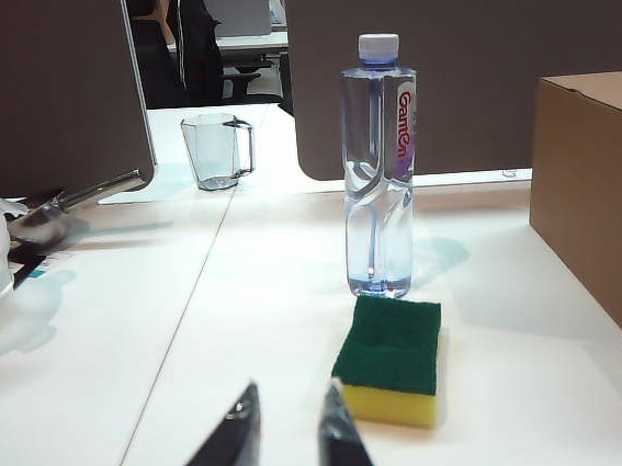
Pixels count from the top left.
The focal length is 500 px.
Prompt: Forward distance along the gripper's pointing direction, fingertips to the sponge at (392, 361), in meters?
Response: 0.185

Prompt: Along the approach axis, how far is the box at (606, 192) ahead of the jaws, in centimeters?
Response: 30.5

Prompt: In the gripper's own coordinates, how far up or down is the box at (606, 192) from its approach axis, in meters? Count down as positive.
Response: 0.113

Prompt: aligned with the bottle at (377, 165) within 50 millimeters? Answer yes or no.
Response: No.

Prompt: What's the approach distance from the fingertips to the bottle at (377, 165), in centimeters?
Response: 31.2

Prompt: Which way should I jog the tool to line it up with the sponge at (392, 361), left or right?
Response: right

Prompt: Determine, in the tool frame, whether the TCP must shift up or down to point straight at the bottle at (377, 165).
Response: down

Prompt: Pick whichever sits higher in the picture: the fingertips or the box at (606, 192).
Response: The box at (606, 192).

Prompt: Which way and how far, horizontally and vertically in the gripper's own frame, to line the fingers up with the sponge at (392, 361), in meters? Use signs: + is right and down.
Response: [0.043, 0.183]

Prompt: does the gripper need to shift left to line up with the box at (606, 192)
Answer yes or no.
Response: No.

